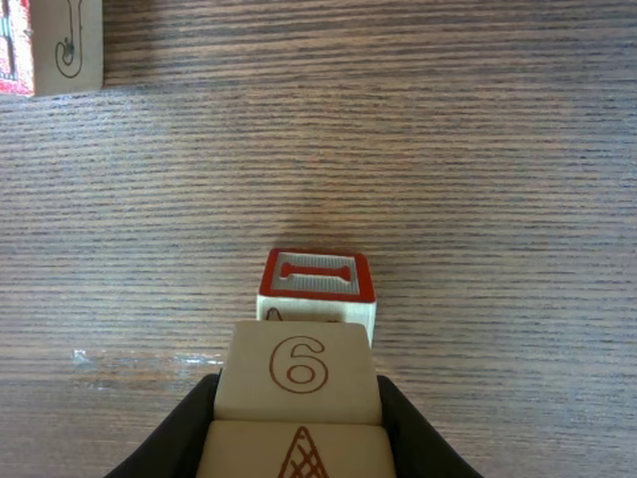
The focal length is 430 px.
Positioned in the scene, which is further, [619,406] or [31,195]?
[619,406]

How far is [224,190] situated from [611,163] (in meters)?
0.110

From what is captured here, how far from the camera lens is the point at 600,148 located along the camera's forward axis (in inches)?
4.81

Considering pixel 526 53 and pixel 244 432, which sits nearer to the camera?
pixel 244 432

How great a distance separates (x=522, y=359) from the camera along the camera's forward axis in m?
0.150

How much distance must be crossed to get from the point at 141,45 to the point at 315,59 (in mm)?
47

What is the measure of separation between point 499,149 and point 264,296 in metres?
0.077

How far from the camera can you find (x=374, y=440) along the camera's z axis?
0.242 feet

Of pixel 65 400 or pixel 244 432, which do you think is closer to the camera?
pixel 244 432

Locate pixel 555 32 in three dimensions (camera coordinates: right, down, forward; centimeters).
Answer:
(6.0, -5.2, 11.1)

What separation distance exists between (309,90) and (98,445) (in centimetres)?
16.2

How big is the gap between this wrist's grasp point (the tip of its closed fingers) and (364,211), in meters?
0.058

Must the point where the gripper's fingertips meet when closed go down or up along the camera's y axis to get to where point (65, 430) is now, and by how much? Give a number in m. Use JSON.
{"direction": "down", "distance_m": 0.043}

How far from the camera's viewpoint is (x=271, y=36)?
0.367 ft

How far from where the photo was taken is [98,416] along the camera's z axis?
164mm

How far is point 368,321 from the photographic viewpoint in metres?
0.105

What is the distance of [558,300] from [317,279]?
0.082 m

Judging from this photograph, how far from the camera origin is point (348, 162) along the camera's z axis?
124mm

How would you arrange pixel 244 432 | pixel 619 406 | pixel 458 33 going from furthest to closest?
pixel 619 406 > pixel 458 33 > pixel 244 432

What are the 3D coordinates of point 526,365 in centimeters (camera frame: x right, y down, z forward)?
(7.1, 4.4, 15.1)

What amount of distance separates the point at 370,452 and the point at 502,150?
0.090 meters

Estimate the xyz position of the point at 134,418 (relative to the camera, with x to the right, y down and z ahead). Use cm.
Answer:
(-7.2, 7.1, 16.5)

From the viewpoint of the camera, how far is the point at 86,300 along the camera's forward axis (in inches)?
5.68

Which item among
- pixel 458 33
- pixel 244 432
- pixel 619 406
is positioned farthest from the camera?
pixel 619 406

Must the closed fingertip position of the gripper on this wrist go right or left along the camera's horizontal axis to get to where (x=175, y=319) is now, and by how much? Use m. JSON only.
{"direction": "left", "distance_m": 0.044}

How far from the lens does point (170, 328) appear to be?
148 mm

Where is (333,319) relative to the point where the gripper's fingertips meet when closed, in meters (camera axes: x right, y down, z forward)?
(0.009, -0.015, 0.010)
